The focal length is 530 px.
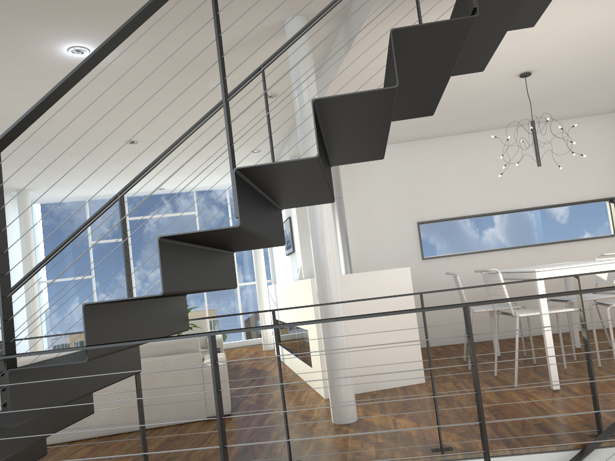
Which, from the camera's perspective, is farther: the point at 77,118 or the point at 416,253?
the point at 416,253

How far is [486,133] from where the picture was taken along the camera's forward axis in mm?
5670

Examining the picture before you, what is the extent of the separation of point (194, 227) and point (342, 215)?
3.71 meters

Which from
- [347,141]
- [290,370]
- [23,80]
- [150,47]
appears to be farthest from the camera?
[290,370]

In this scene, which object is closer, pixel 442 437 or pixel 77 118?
pixel 442 437

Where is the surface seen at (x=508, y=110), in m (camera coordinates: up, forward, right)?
(1.26, 5.01, 1.90)

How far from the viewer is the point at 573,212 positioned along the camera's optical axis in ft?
18.4

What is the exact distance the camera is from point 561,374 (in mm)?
3579

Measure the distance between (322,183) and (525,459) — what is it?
1476mm

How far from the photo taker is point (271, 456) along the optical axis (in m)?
2.58

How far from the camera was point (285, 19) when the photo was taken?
321cm

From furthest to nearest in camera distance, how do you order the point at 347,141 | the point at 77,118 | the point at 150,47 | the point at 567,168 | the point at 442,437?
1. the point at 567,168
2. the point at 77,118
3. the point at 150,47
4. the point at 442,437
5. the point at 347,141

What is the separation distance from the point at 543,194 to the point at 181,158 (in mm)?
3968

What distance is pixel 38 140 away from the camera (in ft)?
16.0

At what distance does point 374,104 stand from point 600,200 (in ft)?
15.8

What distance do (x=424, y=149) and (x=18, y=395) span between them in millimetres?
4876

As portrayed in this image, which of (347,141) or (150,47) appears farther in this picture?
(150,47)

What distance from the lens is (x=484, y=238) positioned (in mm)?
5690

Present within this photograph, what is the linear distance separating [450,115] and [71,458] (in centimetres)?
407

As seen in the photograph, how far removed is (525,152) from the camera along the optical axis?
5.62m

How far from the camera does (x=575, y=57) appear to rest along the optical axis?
3853 mm

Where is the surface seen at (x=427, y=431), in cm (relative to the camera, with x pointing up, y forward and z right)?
(-94, 268, 61)

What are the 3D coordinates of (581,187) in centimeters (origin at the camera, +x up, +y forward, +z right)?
(59, 554, 285)
